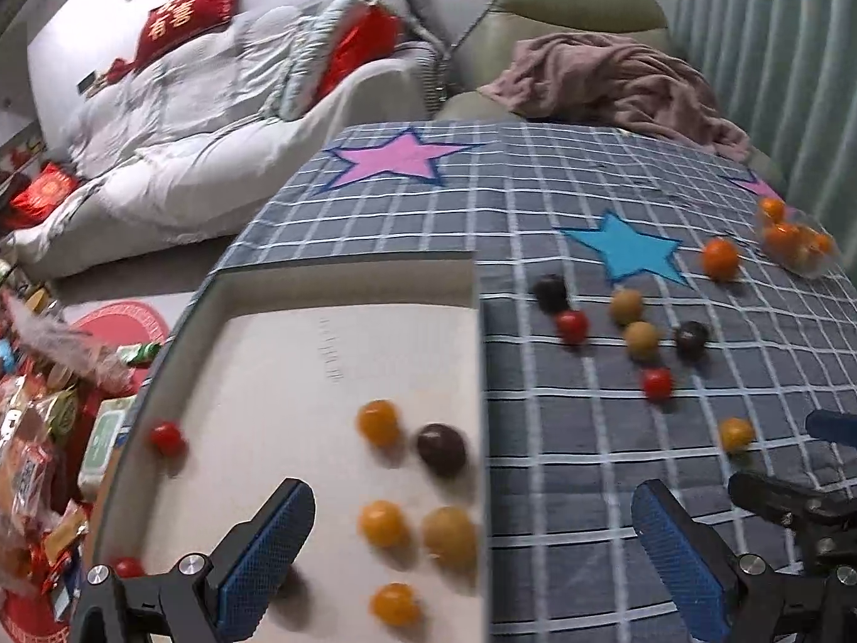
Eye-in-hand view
Q: the dark plum how wide
In cm, please. No need to be exact. Write numbers in words.
A: two centimetres
Q: What distance separates the shallow white box @ x=344, y=268 from the pink blanket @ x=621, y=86 in cm? No need to be exact. Write numbers in words.
A: ninety-five centimetres
Q: Which is nearer to the camera, would you say: the pink blanket or the dark plum?
A: the dark plum
